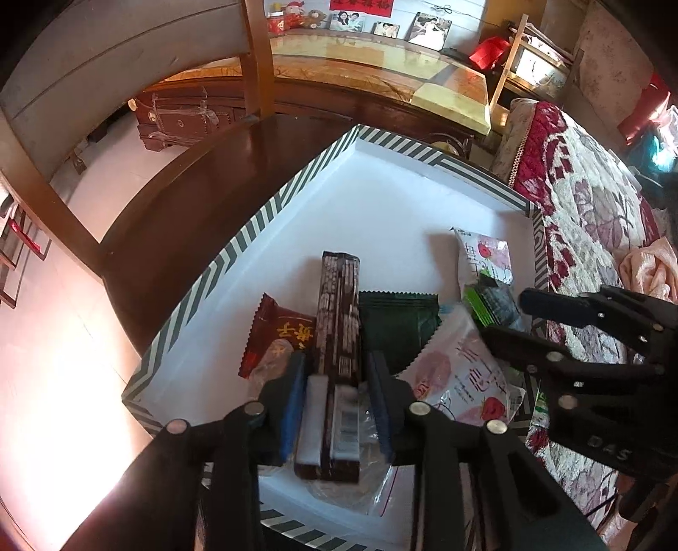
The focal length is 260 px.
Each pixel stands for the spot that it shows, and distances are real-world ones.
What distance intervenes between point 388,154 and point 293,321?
21.7cm

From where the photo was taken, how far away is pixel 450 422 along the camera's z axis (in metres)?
0.07

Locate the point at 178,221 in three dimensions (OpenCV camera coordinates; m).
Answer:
(-0.155, -0.070, 0.217)

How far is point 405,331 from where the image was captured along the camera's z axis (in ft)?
0.50

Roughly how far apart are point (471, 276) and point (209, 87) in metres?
0.87

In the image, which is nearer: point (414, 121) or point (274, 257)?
point (274, 257)

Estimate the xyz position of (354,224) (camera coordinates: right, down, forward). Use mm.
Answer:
(16, -57, 215)

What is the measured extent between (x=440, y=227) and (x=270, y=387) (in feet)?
0.66

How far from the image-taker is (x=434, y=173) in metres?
0.25

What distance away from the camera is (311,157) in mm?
271

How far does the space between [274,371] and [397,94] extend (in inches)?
20.70

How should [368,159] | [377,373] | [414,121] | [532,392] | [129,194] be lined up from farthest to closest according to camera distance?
[129,194] > [414,121] > [368,159] > [532,392] > [377,373]

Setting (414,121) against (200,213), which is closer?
(200,213)

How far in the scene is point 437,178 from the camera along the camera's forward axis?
0.25 m

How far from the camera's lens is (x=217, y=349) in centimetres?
15.8

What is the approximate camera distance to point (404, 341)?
149 mm

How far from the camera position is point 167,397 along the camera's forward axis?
137mm

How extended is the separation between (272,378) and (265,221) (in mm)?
117

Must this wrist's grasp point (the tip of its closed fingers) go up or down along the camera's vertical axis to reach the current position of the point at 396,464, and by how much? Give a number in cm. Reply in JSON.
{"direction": "down", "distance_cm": 1.8}

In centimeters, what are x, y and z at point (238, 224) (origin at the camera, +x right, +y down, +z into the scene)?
(-8.7, -6.2, 21.9)

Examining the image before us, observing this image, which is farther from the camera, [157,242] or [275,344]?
[157,242]

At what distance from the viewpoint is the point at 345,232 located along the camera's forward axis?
8.30 inches

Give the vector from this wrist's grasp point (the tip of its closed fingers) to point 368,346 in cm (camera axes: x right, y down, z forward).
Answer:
(2.0, -0.3, 1.8)

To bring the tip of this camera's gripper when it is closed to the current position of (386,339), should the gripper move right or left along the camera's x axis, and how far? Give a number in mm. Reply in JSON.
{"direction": "right", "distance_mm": 30}

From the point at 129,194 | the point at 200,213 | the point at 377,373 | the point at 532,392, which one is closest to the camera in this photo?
the point at 377,373

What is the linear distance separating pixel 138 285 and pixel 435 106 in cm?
54.2

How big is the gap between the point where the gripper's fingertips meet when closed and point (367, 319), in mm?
35
